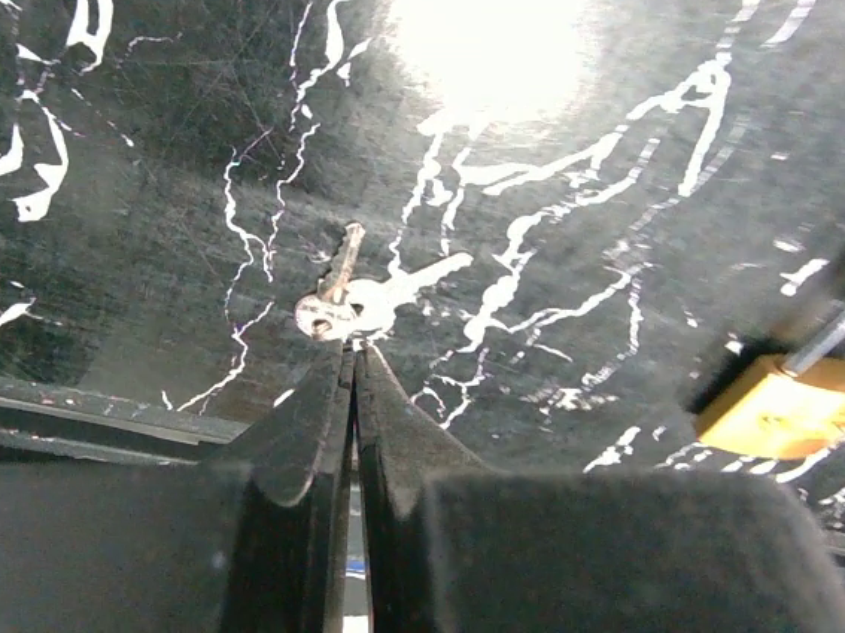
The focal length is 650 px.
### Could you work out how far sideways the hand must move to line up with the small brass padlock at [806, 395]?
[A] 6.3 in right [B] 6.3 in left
[A]

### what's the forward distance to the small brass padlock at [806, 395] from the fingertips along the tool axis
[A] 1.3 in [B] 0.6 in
[A]

